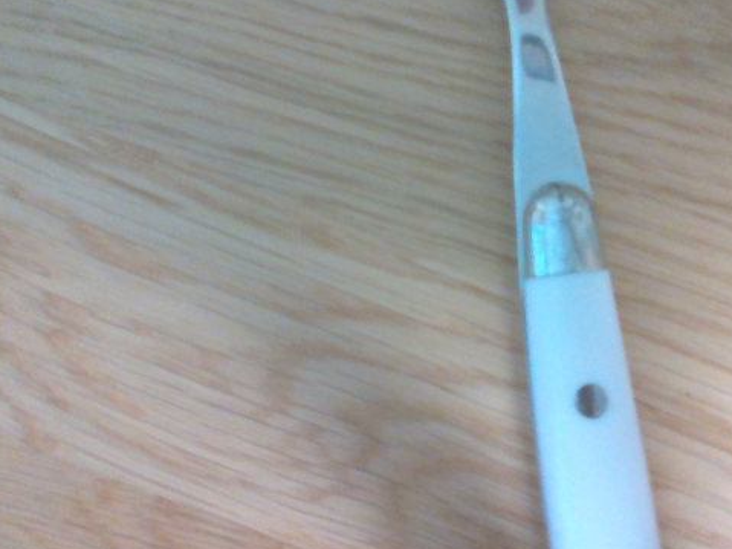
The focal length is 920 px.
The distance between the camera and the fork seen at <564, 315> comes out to 134 millimetres.
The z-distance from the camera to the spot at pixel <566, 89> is 142 millimetres.
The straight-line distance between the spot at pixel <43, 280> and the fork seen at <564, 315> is 79 millimetres.
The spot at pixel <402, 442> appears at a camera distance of 143 millimetres.
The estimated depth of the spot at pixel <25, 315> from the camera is 145 millimetres.
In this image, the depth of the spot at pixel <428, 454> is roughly 143 millimetres.
